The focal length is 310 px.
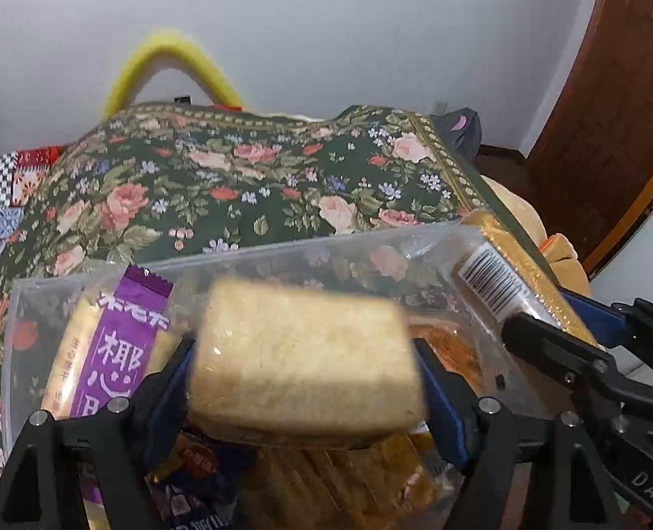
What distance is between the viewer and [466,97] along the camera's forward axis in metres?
1.347

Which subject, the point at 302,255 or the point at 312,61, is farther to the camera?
the point at 312,61

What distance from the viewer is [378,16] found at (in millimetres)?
920

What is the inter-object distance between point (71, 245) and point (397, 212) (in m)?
0.312

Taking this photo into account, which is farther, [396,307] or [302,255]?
[302,255]

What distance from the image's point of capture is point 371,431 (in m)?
0.077

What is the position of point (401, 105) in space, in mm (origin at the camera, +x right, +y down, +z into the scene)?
(377, -773, 1327)

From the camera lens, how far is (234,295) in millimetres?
93

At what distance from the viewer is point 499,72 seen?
1231 mm

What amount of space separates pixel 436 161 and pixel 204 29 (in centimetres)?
100.2

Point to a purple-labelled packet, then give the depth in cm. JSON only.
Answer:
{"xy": [119, 353], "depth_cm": 8.5}

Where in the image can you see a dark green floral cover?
[255, 177]

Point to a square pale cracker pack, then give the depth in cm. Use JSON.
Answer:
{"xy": [305, 363], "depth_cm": 8.4}

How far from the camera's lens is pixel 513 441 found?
5.7 centimetres

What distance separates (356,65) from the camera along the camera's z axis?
1.101 metres

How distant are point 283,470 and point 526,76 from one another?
2.040 m

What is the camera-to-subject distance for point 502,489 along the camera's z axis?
4.3 centimetres

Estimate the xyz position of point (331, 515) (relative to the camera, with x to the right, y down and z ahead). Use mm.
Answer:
(5, 111, 104)

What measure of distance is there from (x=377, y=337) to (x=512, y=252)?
0.084 m
